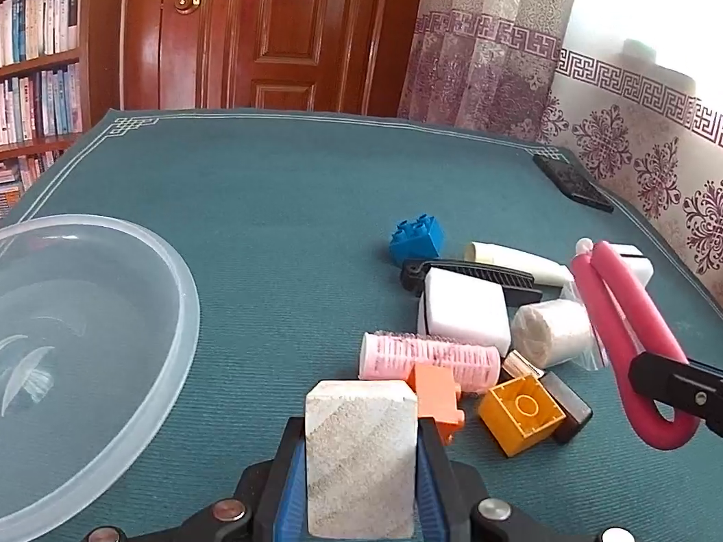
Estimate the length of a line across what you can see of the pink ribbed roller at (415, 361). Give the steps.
True size ≈ 7.0 cm
Endpoints: (360, 353), (499, 374)
Size in the image = √((499 - 360)² + (374 - 353)²) = 141 px
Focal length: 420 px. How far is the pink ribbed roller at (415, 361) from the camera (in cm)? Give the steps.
Depth = focal length × true size / size in the image = 420 × 7.0 / 141 = 20.9 cm
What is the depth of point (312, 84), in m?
1.093
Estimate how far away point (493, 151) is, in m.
0.565
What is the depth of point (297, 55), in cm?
102.9
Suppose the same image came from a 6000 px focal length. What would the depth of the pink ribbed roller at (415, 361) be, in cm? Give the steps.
Depth = focal length × true size / size in the image = 6000 × 7.0 / 141 = 297.9 cm
